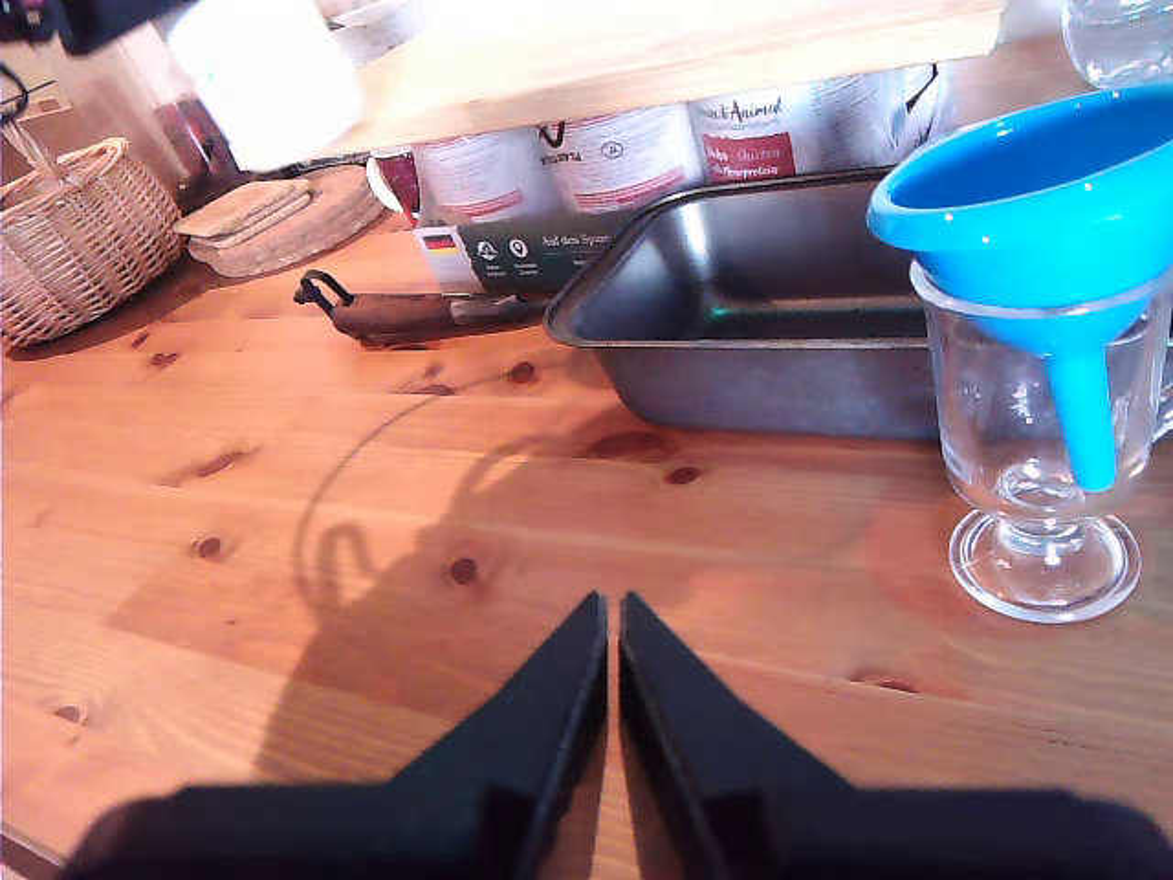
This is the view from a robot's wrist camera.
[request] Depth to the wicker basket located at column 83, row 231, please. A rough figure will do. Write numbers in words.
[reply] seven hundred sixty-seven millimetres
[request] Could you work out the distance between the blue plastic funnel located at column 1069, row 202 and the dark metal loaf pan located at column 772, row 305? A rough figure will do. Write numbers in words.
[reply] two hundred eighty millimetres
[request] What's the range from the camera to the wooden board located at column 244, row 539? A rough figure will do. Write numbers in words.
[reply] four hundred thirty-two millimetres
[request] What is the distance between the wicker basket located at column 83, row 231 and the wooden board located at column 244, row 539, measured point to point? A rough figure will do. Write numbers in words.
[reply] five hundred six millimetres
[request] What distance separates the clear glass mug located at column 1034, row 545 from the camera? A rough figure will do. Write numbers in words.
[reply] two hundred sixty-six millimetres
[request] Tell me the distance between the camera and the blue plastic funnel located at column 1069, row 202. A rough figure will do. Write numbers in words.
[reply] one hundred seventy-eight millimetres
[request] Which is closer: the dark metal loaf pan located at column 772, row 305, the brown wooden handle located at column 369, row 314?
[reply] the dark metal loaf pan
